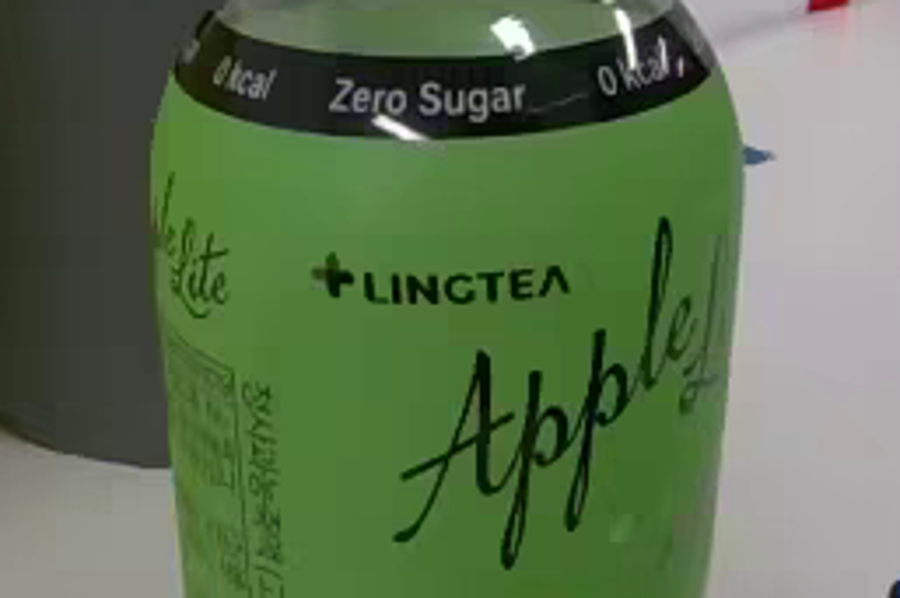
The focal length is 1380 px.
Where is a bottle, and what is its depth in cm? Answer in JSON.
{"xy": [453, 519], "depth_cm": 13.1}
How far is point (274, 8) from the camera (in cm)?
13.0
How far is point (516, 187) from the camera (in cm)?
11.9
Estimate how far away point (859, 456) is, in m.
0.371
